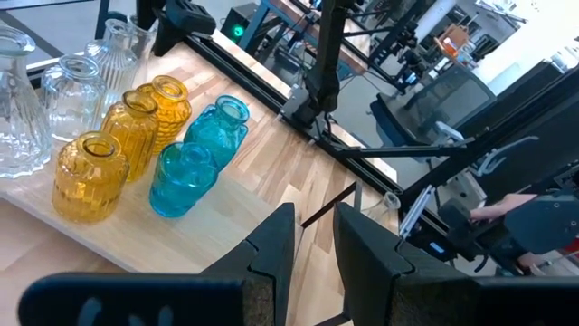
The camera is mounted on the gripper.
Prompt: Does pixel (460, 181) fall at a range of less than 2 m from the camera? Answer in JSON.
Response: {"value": false}

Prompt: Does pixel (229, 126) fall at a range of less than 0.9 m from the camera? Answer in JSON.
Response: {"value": true}

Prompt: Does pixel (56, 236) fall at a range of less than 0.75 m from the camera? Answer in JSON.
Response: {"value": true}

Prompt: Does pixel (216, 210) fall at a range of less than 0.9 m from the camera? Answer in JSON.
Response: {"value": true}

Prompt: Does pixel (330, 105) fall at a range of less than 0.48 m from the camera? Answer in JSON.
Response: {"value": false}

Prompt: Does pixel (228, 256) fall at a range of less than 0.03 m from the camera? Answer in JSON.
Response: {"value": false}

